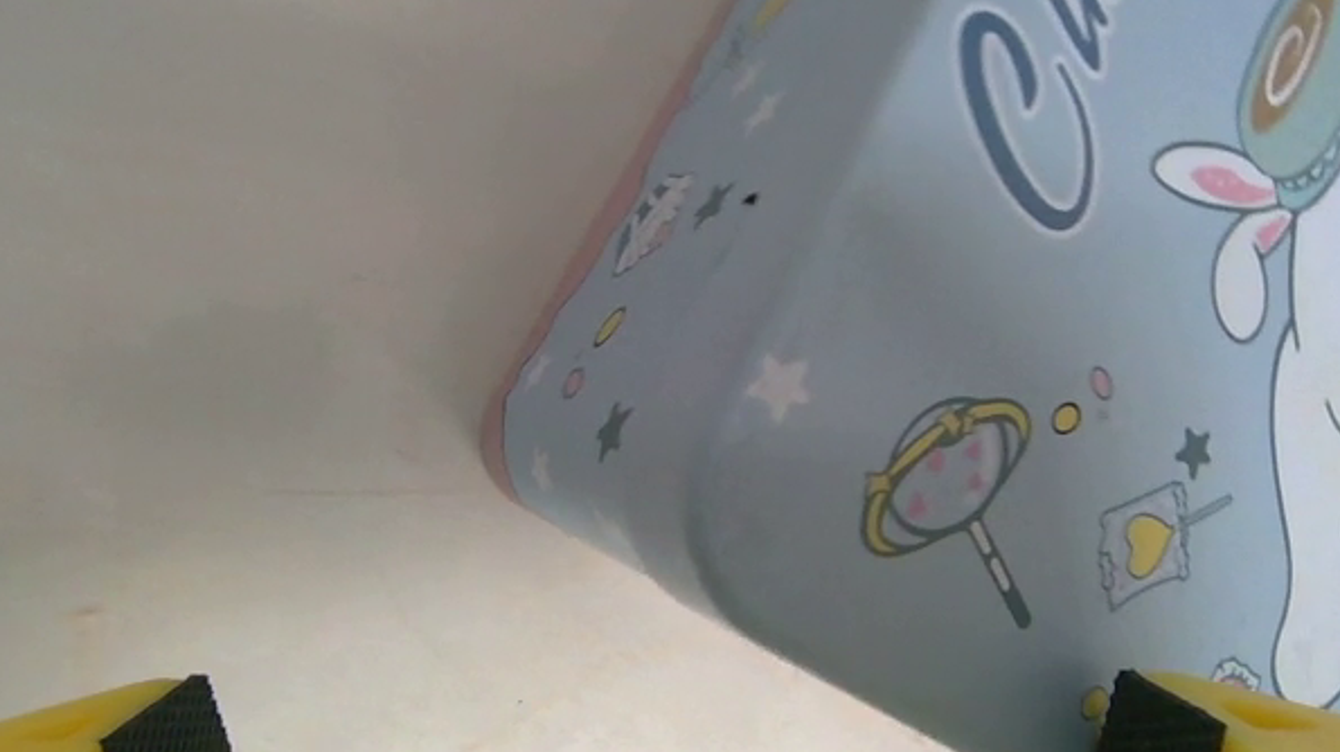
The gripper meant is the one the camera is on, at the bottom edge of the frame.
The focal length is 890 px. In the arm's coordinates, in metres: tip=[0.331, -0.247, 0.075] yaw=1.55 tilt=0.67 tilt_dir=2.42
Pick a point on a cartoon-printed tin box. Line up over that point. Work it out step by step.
Cartoon-printed tin box: at (942, 354)
Spot straight below the gripper: (504, 614)
Error right in the picture ~ 0.021 m
Error up in the picture ~ 0.037 m
Picture right, in the arm's axes = (cos(yaw), sin(yaw)) = (cos(1.55), sin(1.55)) = (0.021, 1.000)
Picture up, in the arm's axes = (-sin(yaw), cos(yaw)) = (-1.000, 0.021)
Move = error right * picture right + error up * picture up = 0.021 * (0.021, 1.000) + 0.037 * (-1.000, 0.021) = (-0.037, 0.022) m
Target = tip + move = (0.331, -0.247) + (-0.037, 0.022) = (0.294, -0.225) m
Length of the move = sqrt((-0.037)**2 + 0.022**2) = 0.043 m
Lined up before moving (within 0.02 m)? 0.043 >= 0.02, so no
